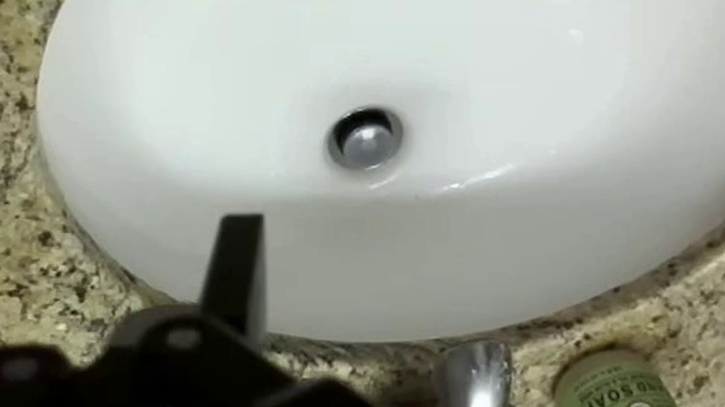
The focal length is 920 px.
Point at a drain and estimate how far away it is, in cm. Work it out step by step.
Position in the image: (364, 138)
Endpoints: (328, 138), (402, 138)
Span in pixels = 402 - 328 = 74 px
Real span ≈ 3.5 cm
Depth = focal length * real span / span in pixels = 920 * 3.5 / 74 = 43.5 cm
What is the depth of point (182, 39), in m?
0.38
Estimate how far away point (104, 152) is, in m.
0.41
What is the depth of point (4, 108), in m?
0.38
